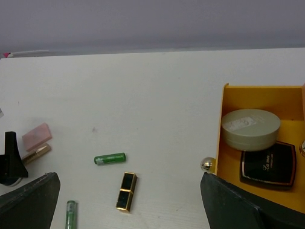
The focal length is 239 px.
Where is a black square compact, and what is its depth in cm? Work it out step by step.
Position in the image: (267, 166)
Edges: (266, 185), (270, 147)
Span in the image = √((270 - 266)² + (185 - 147)²) = 38 px
True span ≈ 5.3 cm
Distance from the camera = focal length × true span / span in the image = 239 × 5.3 / 38 = 33.3 cm
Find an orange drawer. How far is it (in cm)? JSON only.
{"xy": [263, 96], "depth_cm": 32.5}
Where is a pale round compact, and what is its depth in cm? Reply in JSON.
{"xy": [250, 128], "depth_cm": 31.8}
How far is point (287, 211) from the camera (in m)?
0.083
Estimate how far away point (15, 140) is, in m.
0.516
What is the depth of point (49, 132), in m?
0.609
